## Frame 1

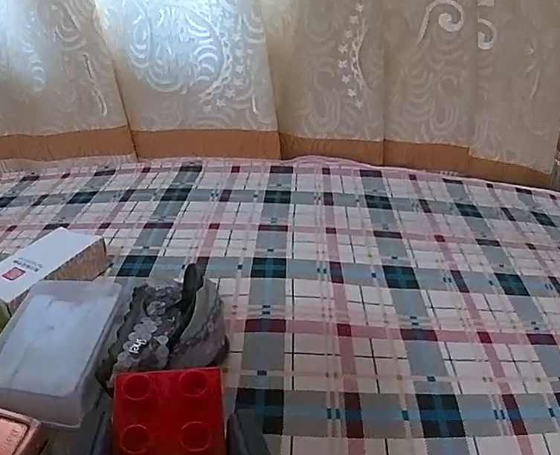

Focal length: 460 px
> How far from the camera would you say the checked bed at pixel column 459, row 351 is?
I'd say 22.3 cm.
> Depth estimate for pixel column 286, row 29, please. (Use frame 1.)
It's about 39.4 cm away.
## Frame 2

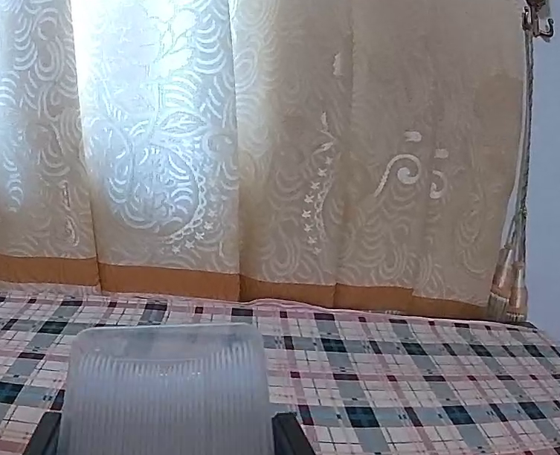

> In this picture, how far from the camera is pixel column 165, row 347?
Somewhere near 11.6 cm.
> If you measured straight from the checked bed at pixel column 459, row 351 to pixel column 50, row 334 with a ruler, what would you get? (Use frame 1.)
Looks like 20.5 cm.
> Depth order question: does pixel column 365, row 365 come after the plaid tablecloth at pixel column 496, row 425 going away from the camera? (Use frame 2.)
Yes.
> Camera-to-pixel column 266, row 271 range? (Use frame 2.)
It's 47.3 cm away.
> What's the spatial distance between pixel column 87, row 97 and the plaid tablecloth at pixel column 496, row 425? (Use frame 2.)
Best guess: 45.3 cm.
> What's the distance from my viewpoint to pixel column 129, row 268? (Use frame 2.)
That's 45.2 cm.
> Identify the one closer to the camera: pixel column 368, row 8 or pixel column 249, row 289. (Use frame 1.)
Pixel column 249, row 289 is closer.
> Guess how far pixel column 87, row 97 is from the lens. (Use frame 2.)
39.9 cm from the camera.
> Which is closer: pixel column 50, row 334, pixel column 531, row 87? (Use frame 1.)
Pixel column 50, row 334 is nearer the lens.
